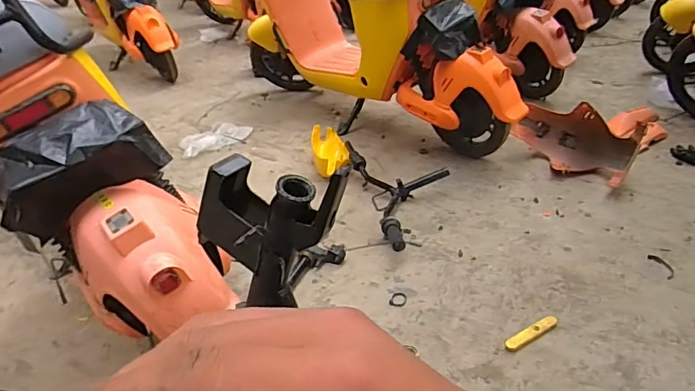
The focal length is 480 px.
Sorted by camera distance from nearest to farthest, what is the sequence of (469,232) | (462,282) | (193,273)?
(193,273)
(462,282)
(469,232)

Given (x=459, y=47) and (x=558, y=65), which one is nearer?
(x=459, y=47)

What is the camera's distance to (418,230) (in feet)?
4.522

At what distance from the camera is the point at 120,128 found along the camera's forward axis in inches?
32.36

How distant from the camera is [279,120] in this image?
7.298ft

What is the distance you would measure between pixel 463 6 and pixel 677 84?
108.5 cm

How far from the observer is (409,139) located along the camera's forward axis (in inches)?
76.00

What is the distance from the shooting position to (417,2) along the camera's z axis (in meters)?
1.500

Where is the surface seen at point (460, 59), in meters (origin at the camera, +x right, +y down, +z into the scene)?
(0.362, -0.430, 1.503)

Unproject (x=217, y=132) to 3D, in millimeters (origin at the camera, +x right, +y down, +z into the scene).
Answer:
(-546, -263, 2107)

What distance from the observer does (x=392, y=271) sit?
1235mm

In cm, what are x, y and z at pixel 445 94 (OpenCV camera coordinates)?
(32.8, -33.3, 156.6)

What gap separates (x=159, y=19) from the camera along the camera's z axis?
8.437 feet

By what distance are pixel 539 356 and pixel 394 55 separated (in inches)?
42.65

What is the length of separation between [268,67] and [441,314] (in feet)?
6.296

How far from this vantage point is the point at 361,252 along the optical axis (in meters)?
1.310

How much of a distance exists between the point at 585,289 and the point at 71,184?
108.6cm

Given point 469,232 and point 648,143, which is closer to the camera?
point 469,232

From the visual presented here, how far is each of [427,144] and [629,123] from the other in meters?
0.775

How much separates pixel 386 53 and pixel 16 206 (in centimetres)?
120.8

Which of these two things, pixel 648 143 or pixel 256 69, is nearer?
pixel 648 143

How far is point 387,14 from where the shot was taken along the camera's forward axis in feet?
5.143

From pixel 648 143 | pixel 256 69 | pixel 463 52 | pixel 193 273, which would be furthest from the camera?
pixel 256 69
